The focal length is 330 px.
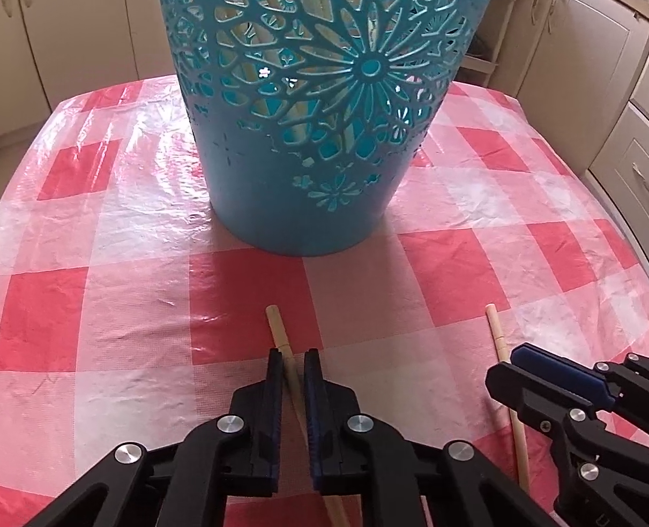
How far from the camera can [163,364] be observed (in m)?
0.118

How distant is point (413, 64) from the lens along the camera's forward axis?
8.2 cm

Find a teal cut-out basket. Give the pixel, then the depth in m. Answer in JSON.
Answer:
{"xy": [317, 105], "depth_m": 0.089}

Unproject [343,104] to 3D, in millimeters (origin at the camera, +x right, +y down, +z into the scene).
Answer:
(7, -47, 90)

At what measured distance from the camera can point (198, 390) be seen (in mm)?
115

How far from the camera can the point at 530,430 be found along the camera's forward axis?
12.2 cm

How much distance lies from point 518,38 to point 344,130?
1.034 meters

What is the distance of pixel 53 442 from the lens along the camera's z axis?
85mm

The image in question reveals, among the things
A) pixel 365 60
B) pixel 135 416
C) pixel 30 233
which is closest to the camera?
pixel 365 60

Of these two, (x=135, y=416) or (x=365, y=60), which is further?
(x=135, y=416)

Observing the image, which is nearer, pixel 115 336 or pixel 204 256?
pixel 115 336

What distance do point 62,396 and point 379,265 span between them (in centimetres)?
16.2

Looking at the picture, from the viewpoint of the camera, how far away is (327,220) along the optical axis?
141 mm

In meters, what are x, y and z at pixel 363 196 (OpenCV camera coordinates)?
(0.016, -0.028, 0.134)

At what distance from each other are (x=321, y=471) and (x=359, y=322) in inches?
3.30

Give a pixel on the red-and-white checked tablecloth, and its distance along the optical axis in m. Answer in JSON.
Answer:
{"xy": [76, 314], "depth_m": 0.120}

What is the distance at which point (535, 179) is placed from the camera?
24.5cm

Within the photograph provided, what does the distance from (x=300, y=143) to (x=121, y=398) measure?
11.8cm

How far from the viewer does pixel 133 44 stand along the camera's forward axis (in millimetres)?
733
